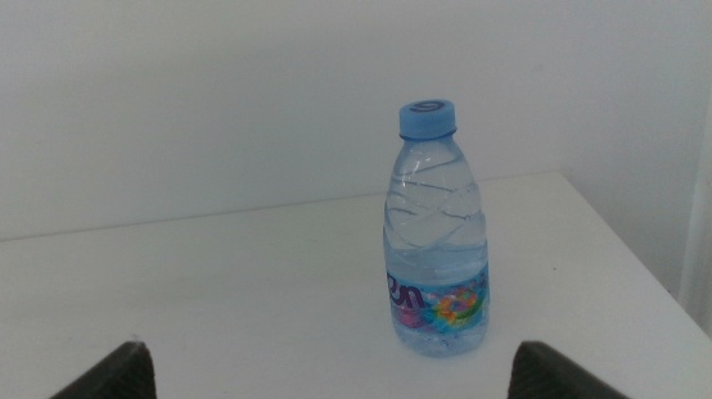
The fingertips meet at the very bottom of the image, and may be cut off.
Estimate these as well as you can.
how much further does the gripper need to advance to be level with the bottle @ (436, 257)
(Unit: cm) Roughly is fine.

Roughly 21 centimeters

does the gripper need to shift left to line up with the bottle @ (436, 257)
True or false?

False

